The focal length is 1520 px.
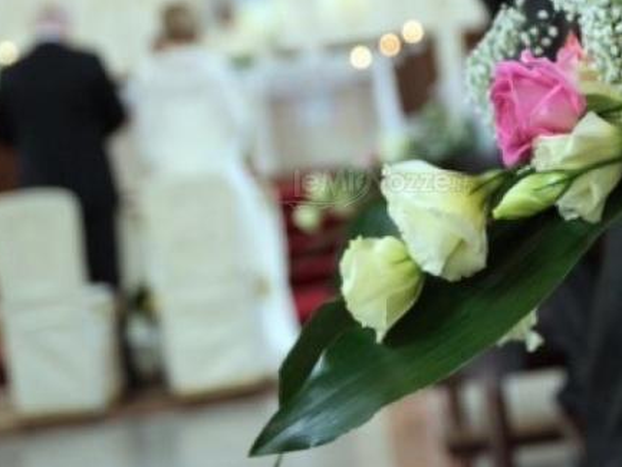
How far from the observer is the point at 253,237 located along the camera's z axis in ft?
23.8

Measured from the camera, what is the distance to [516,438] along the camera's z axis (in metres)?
4.10

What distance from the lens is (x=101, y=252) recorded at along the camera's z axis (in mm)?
7445

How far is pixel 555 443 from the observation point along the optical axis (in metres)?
4.54

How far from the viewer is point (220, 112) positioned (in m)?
7.70

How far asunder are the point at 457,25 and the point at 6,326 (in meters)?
9.71

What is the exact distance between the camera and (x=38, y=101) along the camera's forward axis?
7.38 m

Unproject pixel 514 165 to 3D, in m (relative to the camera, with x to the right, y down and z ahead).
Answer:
(0.16, -0.05, 1.19)

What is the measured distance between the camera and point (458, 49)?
15.6 m

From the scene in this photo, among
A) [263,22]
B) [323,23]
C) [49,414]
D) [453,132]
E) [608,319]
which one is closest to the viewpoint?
[608,319]

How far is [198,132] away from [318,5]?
8555 mm

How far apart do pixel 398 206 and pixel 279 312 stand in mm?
6205

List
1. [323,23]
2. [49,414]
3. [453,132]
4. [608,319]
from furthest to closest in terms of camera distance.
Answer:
[323,23]
[49,414]
[453,132]
[608,319]

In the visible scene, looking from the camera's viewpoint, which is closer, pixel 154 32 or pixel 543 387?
pixel 543 387

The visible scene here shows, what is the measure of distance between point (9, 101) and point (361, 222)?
6.43 m

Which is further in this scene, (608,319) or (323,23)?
(323,23)

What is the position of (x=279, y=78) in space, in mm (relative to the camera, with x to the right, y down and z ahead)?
(-242, -1185, 11616)

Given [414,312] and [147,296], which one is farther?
[147,296]

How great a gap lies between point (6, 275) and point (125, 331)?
0.70 metres

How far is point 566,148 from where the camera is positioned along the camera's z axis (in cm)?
107

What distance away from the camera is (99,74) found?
742 cm

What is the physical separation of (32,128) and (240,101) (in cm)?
106

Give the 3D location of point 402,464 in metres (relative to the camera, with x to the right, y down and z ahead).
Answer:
(0.29, 0.73, 4.84)
